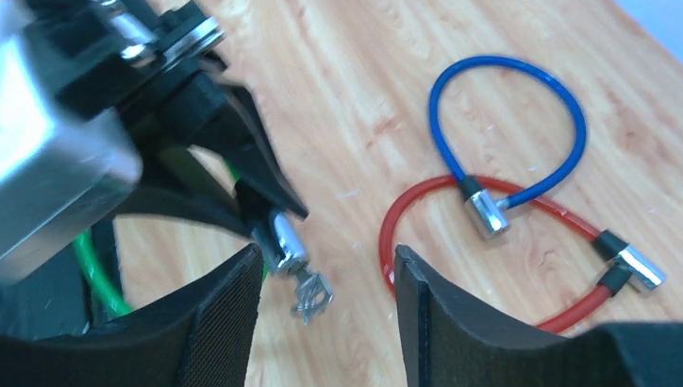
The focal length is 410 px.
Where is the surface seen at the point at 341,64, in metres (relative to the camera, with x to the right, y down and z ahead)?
(0.001, -0.154, 0.488)

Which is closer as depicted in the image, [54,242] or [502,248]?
[54,242]

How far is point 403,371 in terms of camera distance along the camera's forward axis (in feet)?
1.041

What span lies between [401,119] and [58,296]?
362mm

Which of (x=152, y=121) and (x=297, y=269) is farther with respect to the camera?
(x=297, y=269)

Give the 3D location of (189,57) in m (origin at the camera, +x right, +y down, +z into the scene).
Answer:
(-0.046, -0.042, 0.124)

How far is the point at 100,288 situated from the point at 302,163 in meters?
0.208

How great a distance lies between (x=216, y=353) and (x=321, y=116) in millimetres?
374

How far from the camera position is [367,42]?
0.510m

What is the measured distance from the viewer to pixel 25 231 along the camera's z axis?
0.265ft

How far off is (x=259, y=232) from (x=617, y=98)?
49.0 centimetres

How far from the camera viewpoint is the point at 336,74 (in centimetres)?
47.9

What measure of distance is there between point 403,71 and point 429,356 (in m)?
0.446

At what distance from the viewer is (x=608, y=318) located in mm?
346

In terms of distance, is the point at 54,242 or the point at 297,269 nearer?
the point at 54,242

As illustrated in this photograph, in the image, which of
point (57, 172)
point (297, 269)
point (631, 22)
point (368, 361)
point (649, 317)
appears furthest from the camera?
point (631, 22)

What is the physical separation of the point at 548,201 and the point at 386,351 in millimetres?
218

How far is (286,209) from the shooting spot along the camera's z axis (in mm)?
214

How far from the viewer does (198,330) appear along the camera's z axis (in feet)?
0.265

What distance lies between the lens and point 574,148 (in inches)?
16.79

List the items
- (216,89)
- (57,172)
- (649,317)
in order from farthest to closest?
(649,317) > (216,89) > (57,172)

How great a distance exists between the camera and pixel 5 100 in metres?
0.069

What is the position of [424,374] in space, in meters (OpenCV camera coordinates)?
(0.019, 0.040, 0.089)
